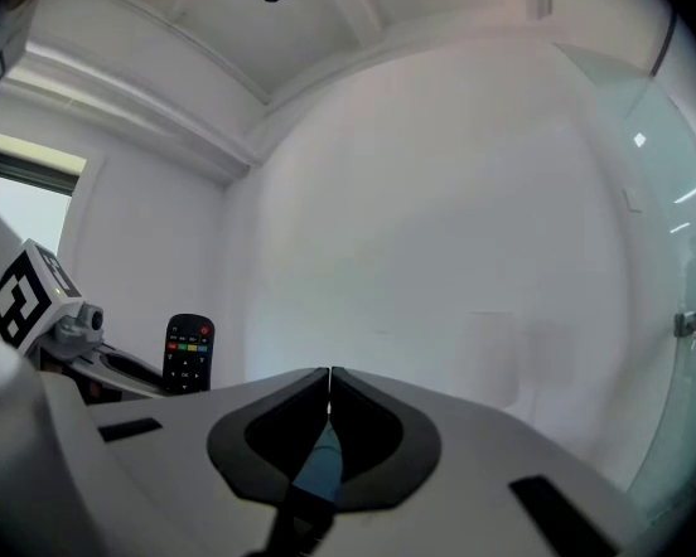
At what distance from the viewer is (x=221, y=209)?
1.303 metres

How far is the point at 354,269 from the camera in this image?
28.30 inches

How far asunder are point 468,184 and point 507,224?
187 mm

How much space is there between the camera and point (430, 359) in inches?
22.23

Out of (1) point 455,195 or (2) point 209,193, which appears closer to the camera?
(1) point 455,195

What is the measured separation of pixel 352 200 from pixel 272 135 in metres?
0.965

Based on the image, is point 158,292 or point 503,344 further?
point 158,292

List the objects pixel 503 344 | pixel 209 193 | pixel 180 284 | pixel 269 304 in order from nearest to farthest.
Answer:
1. pixel 503 344
2. pixel 269 304
3. pixel 180 284
4. pixel 209 193

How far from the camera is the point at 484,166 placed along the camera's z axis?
1.752 ft

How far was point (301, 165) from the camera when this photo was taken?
0.923 m

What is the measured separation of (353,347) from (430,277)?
366mm

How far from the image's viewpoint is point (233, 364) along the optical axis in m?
1.014

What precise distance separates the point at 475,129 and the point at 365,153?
0.469 metres

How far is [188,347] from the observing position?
0.445 feet

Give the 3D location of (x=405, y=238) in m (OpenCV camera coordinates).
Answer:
(0.200, -0.138, 0.645)

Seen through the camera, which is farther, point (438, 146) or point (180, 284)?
point (180, 284)

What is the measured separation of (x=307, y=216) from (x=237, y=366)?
97.0 cm

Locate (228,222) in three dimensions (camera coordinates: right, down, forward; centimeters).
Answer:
(-86.4, -41.1, 120.6)

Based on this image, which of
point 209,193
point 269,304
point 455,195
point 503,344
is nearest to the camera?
point 503,344

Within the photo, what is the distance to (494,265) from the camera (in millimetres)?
509

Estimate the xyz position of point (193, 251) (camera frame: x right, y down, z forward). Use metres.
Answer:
(-1.128, -0.198, 1.140)

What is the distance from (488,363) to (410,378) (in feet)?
0.823

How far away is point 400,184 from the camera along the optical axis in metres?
0.670
